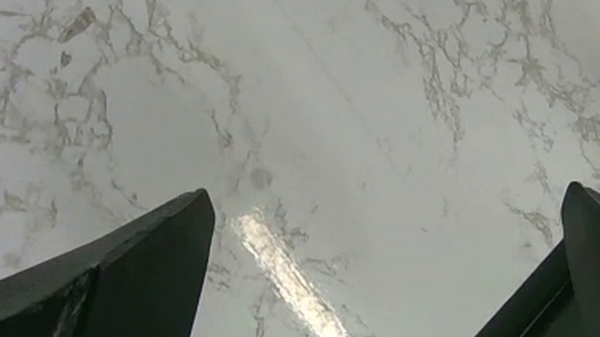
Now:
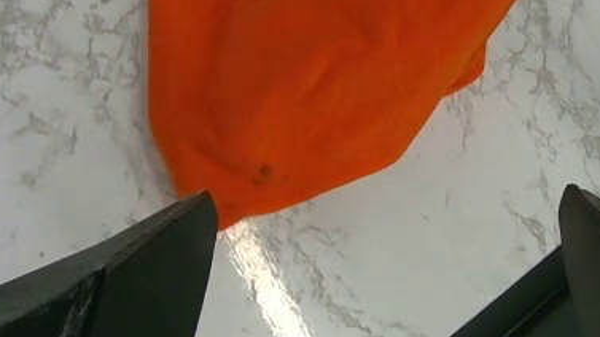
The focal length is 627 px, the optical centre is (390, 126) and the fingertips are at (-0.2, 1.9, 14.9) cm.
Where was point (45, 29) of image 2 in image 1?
[7, 103]
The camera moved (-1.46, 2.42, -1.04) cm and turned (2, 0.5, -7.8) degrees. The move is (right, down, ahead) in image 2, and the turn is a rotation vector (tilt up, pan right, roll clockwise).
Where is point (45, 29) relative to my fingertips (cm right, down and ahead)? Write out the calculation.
Match in image 1: (7, 103)
Lens distortion: small
With the camera's turn undone = (7, 103) rotated by (-2, -0.5, 7.8) degrees = (5, 72)
Parallax in y = 72 - 29 = 43 px
Pixels from centre = 72 - 126 = -54 px
Depth = (focal length × move down - pixels from centre × move ahead) / parallax = (627 × 2.42 - (-54) × (-1.04)) / 43 = (1517.34 - 56.16) / 43 = 1461.18 / 43 = 34.0 cm
Right of the camera ≈ -19.0 cm
Down from the camera ≈ -5.4 cm
From the fingertips = (right, down, depth) - fingertips = (-19.0, -5.4, 34.0) - (-0.2, 1.9, 14.9) = (-18.8, -7.3, 19.1) cm
Would closing now pinch that exact spot? no
